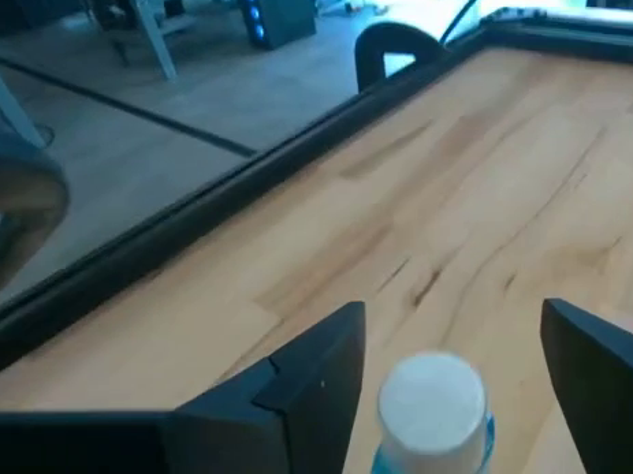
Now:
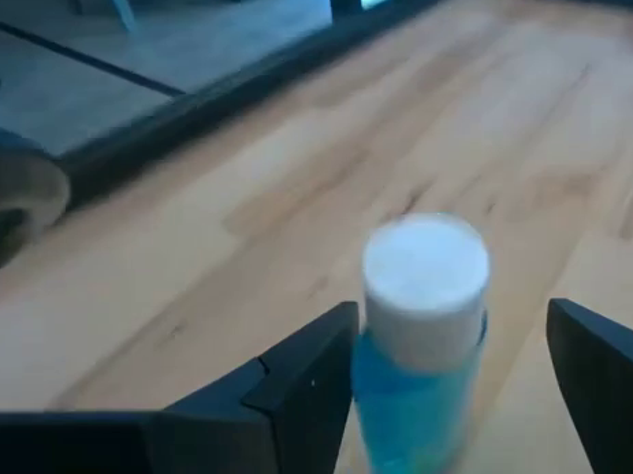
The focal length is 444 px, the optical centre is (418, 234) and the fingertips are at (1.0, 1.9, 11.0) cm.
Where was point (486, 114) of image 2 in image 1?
[504, 183]
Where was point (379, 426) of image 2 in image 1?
out of view
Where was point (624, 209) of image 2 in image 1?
out of view
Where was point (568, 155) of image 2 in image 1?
[583, 226]
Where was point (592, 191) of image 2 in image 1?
[607, 266]
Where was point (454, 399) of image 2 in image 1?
out of view
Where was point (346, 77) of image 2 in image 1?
[372, 146]
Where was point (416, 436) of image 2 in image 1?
out of view
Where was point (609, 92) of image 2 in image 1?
[623, 158]
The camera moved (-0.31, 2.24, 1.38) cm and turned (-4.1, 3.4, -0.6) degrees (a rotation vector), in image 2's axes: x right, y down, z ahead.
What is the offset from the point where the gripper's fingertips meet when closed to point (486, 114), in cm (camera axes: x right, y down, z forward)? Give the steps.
In image 1: (504, 183)
Lens distortion: small
With the camera's turn undone = (504, 183) rotated by (4.1, -3.4, 0.6) degrees = (478, 152)
Parallax in y = 152 - 114 = 38 px
Pixels from centre = 152 - 234 = -82 px
Depth = (focal length * move down - pixels from centre * move ahead) / parallax = (444 * 2.24 - (-82) * 1.38) / 38 = (994.56 - (-113.16)) / 38 = 1107.72 / 38 = 29.2 cm
Right of the camera = (x - centre x) * depth / focal length = (486 - 418) * 29.2 / 444 = 4.5 cm
Down from the camera = (y - centre y) * depth / focal length = (114 - 234) * 29.2 / 444 = -7.9 cm
Offset = (right, down, depth) - fingertips = (4.5, -7.9, 29.2) - (1.0, 1.9, 11.0) = (3.5, -9.8, 18.2) cm
Between the fingers? no
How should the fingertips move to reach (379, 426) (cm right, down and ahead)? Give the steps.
In image 1: out of view, so can't triangulate
Depth by eye ~ 9.6 cm
Right of the camera = (x - centre x) * depth / focal length = (379 - 418) * 9.6 / 444 = -0.8 cm
Down from the camera = (y - centre y) * depth / focal length = (426 - 234) * 9.6 / 444 = 4.2 cm
Offset = (right, down, depth) - fingertips = (-0.8, 4.2, 9.6) - (1.0, 1.9, 11.0) = (-1.8, 2.3, -1.4) cm
Between the fingers? maybe
